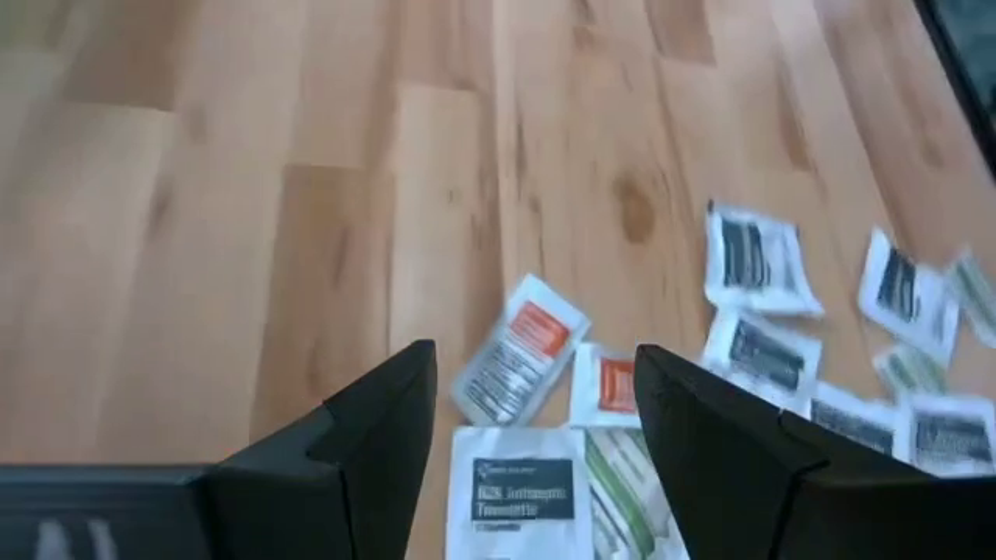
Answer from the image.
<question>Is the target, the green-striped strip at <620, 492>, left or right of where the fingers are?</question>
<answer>Right.</answer>
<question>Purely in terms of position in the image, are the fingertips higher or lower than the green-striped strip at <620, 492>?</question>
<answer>Higher.</answer>
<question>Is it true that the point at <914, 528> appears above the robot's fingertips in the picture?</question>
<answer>No.</answer>
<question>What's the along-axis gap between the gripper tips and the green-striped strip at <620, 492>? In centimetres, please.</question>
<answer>4.9 cm.</answer>
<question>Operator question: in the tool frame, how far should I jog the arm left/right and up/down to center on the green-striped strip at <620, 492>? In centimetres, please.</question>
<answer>3.3 cm to the right, 7.8 cm down.</answer>
